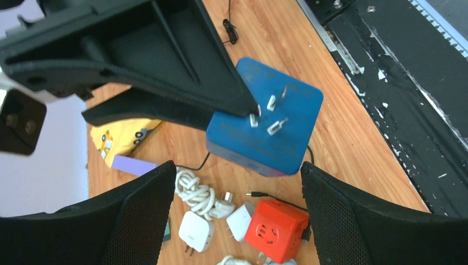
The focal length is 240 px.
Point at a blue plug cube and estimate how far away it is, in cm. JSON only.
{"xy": [269, 154], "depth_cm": 14.0}
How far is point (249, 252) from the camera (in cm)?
37.3
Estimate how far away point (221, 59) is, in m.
0.139
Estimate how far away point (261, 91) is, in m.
0.146
